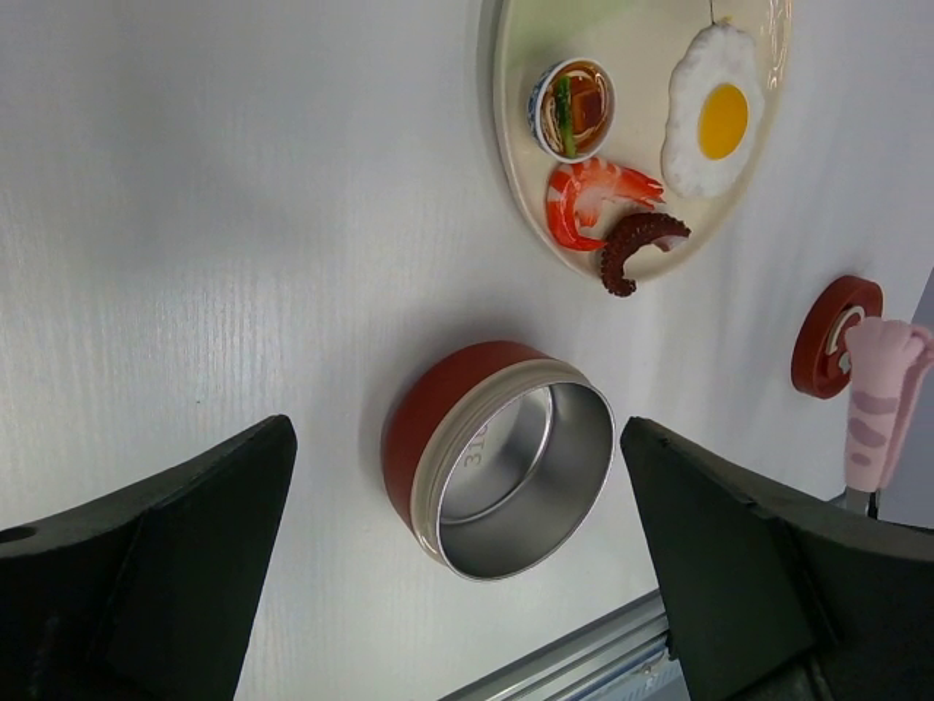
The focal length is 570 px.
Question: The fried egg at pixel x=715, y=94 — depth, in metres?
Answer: 0.307 m

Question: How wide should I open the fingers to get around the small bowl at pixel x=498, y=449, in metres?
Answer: 0.106 m

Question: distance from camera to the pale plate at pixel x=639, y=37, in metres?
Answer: 0.273 m

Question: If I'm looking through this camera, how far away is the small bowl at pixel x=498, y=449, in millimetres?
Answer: 320 mm

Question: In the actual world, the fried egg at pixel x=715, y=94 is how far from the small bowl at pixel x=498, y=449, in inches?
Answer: 9.0 in

